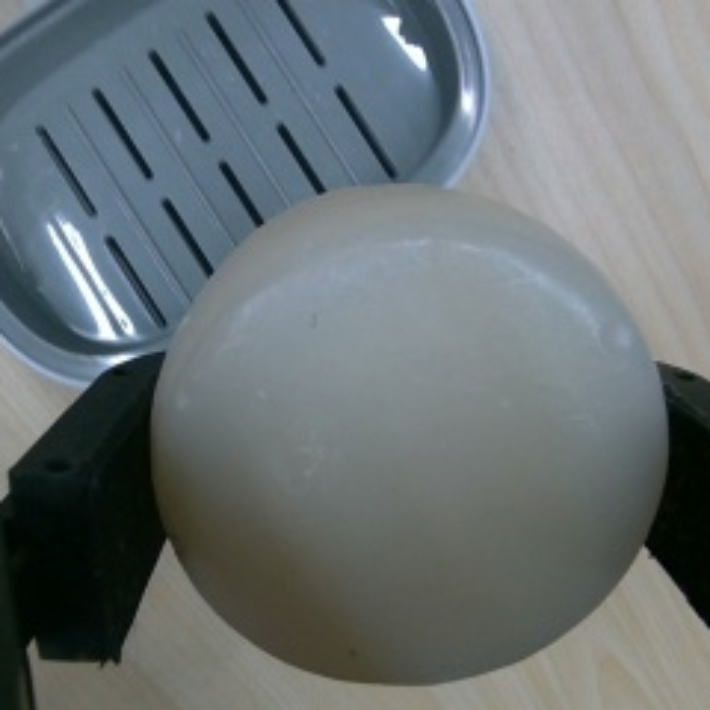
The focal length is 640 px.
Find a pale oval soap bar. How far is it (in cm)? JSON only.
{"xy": [409, 445], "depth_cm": 7.5}
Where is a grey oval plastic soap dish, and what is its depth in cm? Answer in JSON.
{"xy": [105, 128], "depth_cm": 17.7}
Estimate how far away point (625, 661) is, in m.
0.26
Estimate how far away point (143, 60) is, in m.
0.17
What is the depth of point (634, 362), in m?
0.07
